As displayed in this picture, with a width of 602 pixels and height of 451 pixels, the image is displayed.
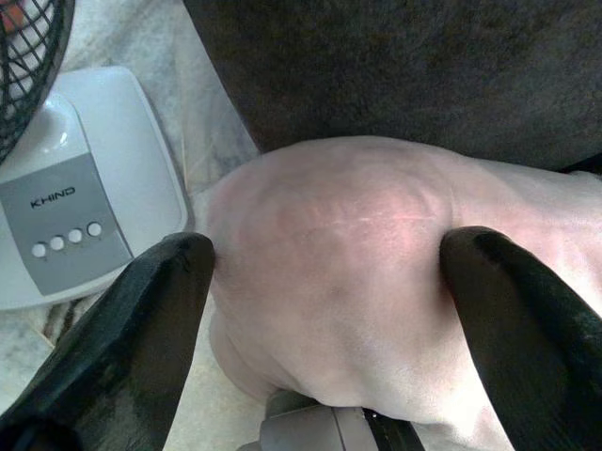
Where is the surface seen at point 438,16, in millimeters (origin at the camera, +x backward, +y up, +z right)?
(-98, 53, 35)

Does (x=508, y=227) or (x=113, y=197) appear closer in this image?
(x=508, y=227)

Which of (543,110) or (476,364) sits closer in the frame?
(476,364)

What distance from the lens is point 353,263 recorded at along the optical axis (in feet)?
0.302

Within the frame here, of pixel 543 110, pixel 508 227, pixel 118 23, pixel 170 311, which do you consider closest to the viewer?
pixel 170 311

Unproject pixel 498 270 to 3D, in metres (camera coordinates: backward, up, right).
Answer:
(-0.075, -0.010, 0.039)

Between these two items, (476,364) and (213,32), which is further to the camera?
(213,32)

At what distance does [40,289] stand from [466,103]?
0.409 meters

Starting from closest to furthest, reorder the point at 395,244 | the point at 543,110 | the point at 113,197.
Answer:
the point at 395,244, the point at 543,110, the point at 113,197

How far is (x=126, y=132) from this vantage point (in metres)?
0.423

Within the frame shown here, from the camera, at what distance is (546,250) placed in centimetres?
12.1

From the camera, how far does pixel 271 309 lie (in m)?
0.100

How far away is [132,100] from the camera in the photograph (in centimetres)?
44.5

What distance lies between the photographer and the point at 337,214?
0.093m

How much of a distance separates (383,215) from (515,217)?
0.055 meters

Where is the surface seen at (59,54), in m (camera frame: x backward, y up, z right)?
(-0.163, 0.071, -0.104)

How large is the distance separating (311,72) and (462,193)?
5.7cm

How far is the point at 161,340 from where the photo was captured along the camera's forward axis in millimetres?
67

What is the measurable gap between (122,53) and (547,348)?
0.591 metres

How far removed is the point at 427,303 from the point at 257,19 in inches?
3.34

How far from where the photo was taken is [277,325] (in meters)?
0.102

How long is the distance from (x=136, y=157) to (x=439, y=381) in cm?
39.9

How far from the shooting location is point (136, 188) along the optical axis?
407 mm
